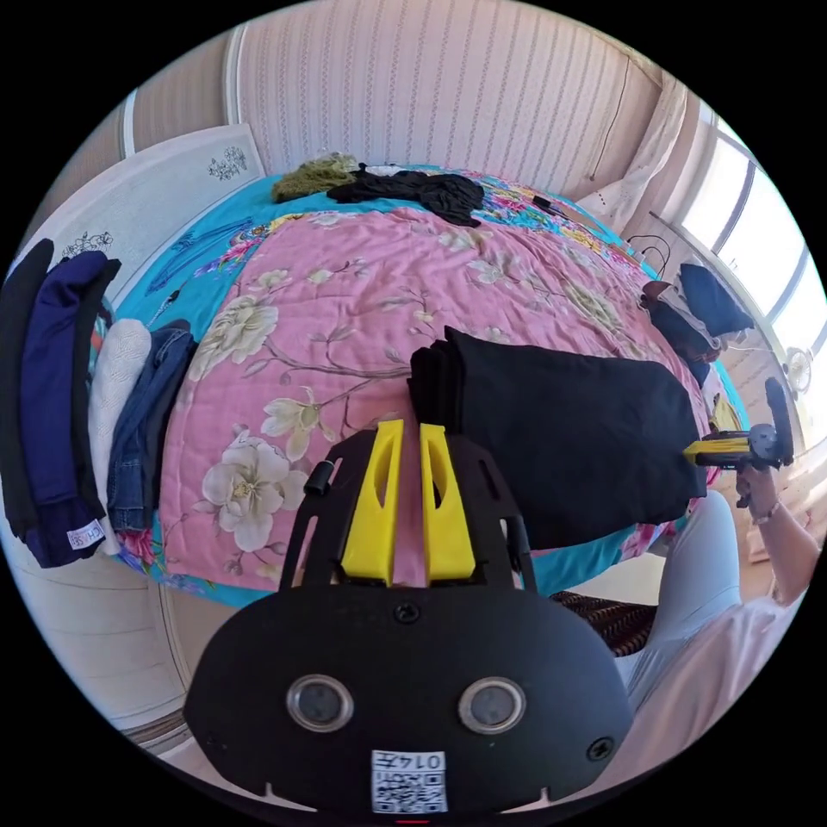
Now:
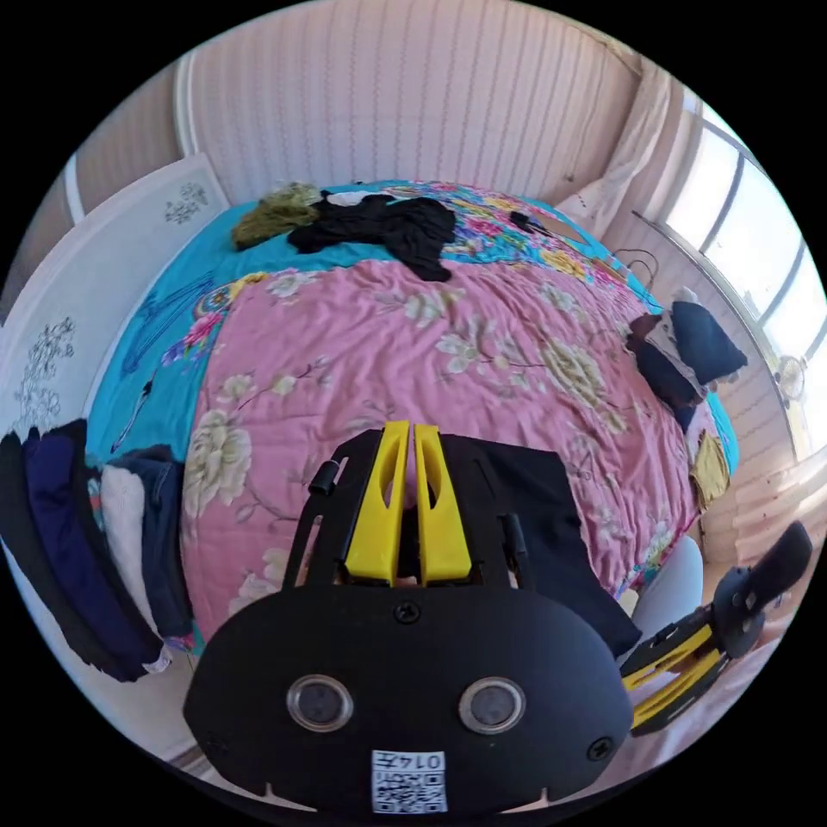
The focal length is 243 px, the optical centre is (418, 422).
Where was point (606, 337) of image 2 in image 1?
[621, 292]
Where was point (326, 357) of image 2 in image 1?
[364, 259]
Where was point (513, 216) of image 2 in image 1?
[536, 200]
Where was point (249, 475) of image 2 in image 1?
[270, 337]
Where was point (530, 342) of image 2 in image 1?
[552, 279]
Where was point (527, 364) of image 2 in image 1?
[550, 292]
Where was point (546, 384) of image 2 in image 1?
[568, 309]
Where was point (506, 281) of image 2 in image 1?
[530, 237]
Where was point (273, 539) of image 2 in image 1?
[283, 389]
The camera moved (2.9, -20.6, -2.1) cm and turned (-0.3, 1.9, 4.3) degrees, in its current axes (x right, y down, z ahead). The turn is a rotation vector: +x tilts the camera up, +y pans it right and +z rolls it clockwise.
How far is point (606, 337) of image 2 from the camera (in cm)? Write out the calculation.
Same point in image 1: (621, 292)
Lens distortion: too large to triangulate
Estimated depth ≈ 59.2 cm
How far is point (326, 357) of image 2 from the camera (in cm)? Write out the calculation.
Same point in image 1: (364, 259)
Lens distortion: too large to triangulate
Estimated depth ≈ 45.5 cm
